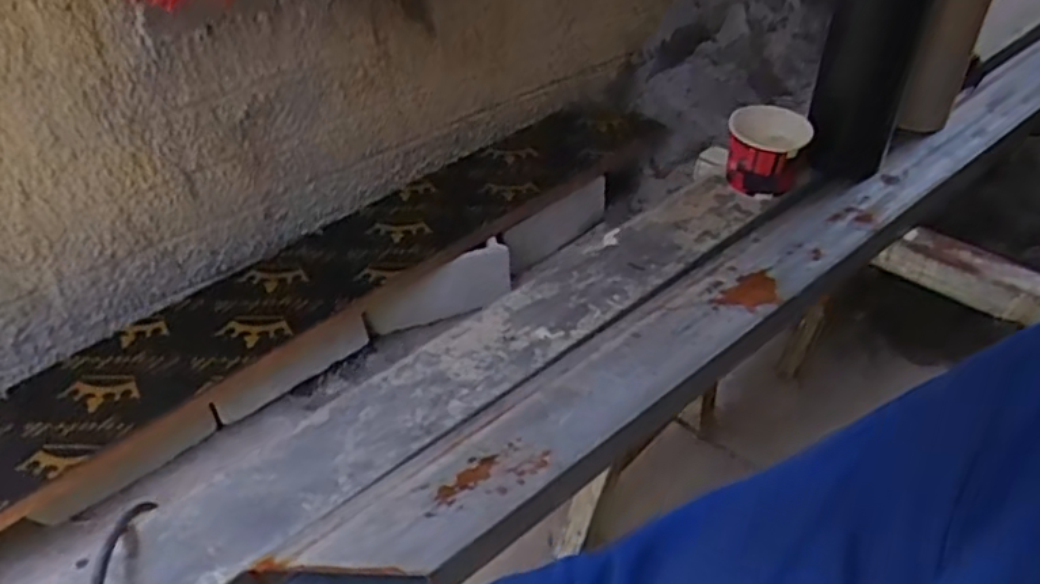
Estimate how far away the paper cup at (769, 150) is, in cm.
94.0
